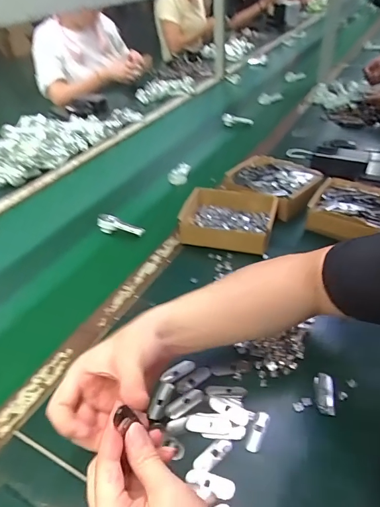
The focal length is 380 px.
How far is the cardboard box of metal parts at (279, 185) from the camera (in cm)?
82.8
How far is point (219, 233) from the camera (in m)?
0.711
